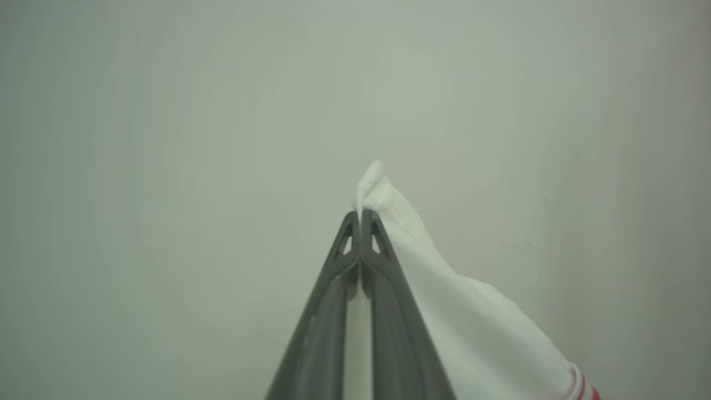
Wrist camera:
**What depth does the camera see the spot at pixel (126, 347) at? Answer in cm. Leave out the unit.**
33.7

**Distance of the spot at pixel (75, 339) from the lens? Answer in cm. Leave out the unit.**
31.9

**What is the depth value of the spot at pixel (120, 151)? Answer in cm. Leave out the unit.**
34.6

